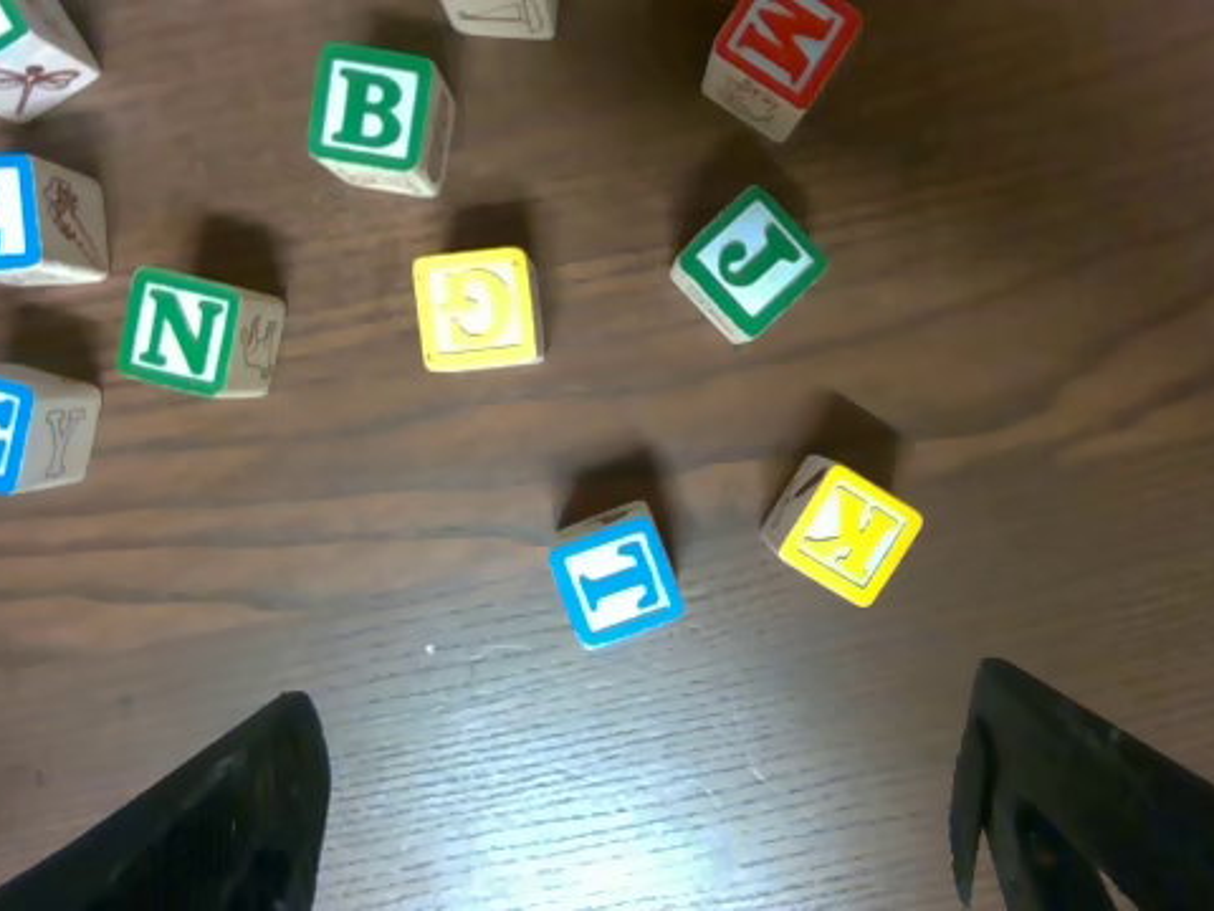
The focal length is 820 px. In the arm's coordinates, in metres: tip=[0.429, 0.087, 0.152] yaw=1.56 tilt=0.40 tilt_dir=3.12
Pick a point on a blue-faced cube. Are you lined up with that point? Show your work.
Blue-faced cube: pixel (613, 565)
Going straight down, the gripper lands at: (623, 568)
Gap right in the image ≈ -0.003 m
Gap up in the image ≈ 0.001 m
Image right, in the arm's axes = (cos(yaw), sin(yaw)) = (cos(1.56), sin(1.56)) = (0.011, 1.000)
Image up, in the arm's axes = (-sin(yaw), cos(yaw)) = (-1.000, 0.011)
Move = gap right × image right + gap up × image up = -0.003 × (0.011, 1.000) + 0.001 × (-1.000, 0.011) = (-0.001, -0.003) m
New position = tip + move = (0.429, 0.087) + (-0.001, -0.003) = (0.428, 0.084) m
Distance to move = √((-0.001)² + (-0.003)²) = 0.003 m
Lined up (within 0.02 m)? 0.003 < 0.02, so yes
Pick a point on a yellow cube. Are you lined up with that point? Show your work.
Yellow cube: pixel (471, 287)
Going straight down, the gripper lands at: (623, 568)
Gap right in the image ≈ -0.041 m
Gap up in the image ≈ 0.075 m
Image right, in the arm's axes = (cos(yaw), sin(yaw)) = (cos(1.56), sin(1.56)) = (0.011, 1.000)
Image up, in the arm's axes = (-sin(yaw), cos(yaw)) = (-1.000, 0.011)
Move = gap right × image right + gap up × image up = -0.041 × (0.011, 1.000) + 0.075 × (-1.000, 0.011) = (-0.075, -0.040) m
New position = tip + move = (0.429, 0.087) + (-0.075, -0.040) = (0.354, 0.047) m
Distance to move = √((-0.075)² + (-0.040)²) = 0.085 m
Lined up (within 0.02 m)? 0.085 ≥ 0.02, so no
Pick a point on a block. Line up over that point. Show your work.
Block: pixel (383, 99)
Going straight down, the gripper lands at: (623, 568)
Gap right in the image ≈ -0.063 m
Gap up in the image ≈ 0.122 m
Image right, in the arm's axes = (cos(yaw), sin(yaw)) = (cos(1.56), sin(1.56)) = (0.011, 1.000)
Image up, in the arm's axes = (-sin(yaw), cos(yaw)) = (-1.000, 0.011)
Move = gap right × image right + gap up × image up = -0.063 × (0.011, 1.000) + 0.122 × (-1.000, 0.011) = (-0.123, -0.062) m
New position = tip + move = (0.429, 0.087) + (-0.123, -0.062) = (0.306, 0.025) m
Distance to move = √((-0.123)² + (-0.062)²) = 0.138 m
Lined up already (within 0.02 m)? 0.138 ≥ 0.02, so no
